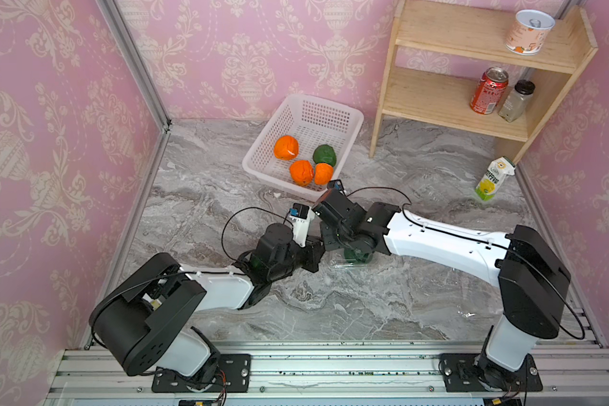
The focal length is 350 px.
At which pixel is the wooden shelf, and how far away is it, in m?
(489, 102), 0.904 m
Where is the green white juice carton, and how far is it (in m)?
(498, 170), 0.935 m
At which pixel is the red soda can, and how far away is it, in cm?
(486, 97), 89.8 cm
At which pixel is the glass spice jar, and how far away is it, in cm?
(512, 109), 89.8 cm
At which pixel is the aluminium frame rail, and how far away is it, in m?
(298, 385), 0.741 m
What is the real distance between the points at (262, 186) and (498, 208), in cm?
68.6
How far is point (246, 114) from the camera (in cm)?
125.0
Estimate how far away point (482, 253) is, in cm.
48.4
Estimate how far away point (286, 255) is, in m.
0.717
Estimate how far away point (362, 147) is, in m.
1.157
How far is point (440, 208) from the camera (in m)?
1.017
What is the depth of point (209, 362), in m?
0.658
